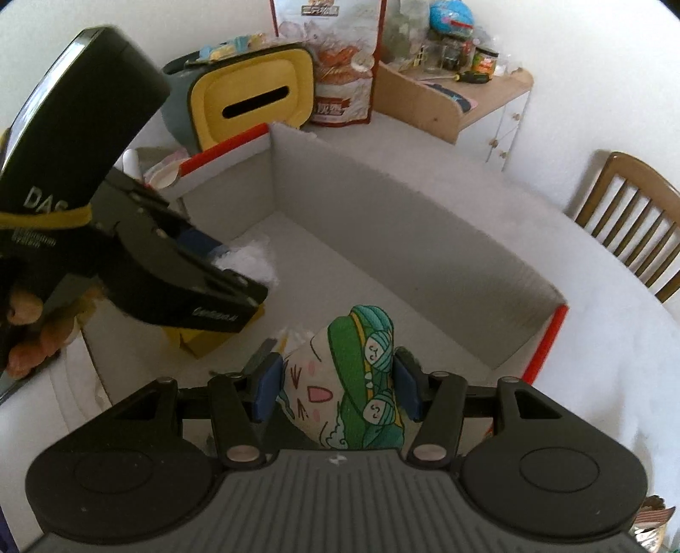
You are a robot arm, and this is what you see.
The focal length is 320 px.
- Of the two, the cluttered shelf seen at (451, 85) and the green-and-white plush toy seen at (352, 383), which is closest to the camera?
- Should be the green-and-white plush toy.
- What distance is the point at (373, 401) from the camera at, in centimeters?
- The point at (373, 401) sits about 12.1 cm away.
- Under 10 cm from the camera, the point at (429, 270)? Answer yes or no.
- no
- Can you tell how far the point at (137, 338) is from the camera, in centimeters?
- Around 24.7 cm.
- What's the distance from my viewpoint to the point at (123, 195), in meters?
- It's 0.138 m away.
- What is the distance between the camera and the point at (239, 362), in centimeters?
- 24.1 cm, roughly.
